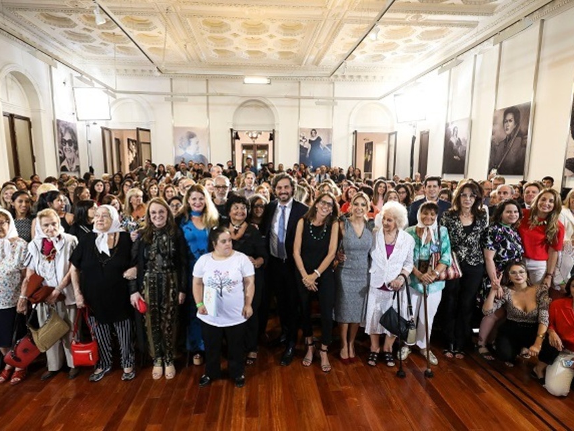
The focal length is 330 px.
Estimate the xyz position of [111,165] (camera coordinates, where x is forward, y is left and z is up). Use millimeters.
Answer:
(14165, 7580, 2162)

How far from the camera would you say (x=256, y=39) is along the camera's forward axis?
10.9 m

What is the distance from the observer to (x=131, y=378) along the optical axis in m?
3.16

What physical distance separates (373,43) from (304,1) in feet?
12.7

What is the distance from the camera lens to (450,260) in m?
3.29

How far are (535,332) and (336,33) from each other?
9.54 m

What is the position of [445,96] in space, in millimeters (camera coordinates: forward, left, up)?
(11401, -5547, 4147)

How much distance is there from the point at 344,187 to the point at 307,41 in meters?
6.30

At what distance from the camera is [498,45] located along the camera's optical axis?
28.6 feet

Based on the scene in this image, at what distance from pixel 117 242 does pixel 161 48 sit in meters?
11.1

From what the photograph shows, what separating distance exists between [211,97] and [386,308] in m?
13.1

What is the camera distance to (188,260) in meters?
3.22

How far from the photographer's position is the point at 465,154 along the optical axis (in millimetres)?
10143

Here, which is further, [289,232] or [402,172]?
[402,172]

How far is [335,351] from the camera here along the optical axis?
3.70 meters

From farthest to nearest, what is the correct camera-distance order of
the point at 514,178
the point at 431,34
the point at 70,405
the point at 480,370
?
the point at 431,34 > the point at 514,178 > the point at 480,370 > the point at 70,405

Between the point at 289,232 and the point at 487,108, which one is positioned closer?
the point at 289,232

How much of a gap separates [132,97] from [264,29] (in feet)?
22.9

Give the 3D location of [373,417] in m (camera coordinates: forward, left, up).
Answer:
(2.71, -0.72, -1.67)

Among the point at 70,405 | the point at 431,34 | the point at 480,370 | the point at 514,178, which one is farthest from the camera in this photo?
the point at 431,34

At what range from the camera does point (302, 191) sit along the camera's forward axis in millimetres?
5331

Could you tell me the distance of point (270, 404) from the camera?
2840mm

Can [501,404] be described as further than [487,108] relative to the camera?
No
